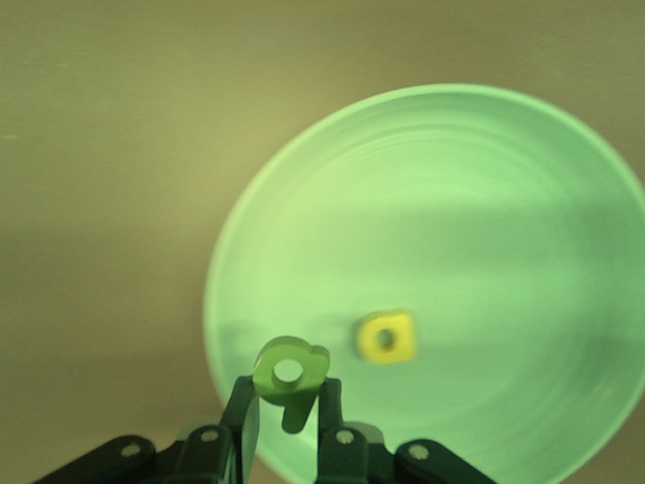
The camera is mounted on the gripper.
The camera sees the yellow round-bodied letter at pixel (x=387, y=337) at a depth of 0.21 meters.
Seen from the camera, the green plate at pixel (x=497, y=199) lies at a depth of 0.20 meters.
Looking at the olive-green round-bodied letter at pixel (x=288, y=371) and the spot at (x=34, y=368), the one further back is the spot at (x=34, y=368).
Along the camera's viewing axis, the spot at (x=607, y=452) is 0.23 meters out.
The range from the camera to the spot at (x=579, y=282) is 0.21 meters.
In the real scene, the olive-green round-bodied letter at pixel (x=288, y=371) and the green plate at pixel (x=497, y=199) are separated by 0.12 meters, point to point.
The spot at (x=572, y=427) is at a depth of 0.21 meters.
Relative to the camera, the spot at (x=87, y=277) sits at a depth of 0.21 meters.
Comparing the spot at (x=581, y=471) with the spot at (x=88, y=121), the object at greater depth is the spot at (x=581, y=471).
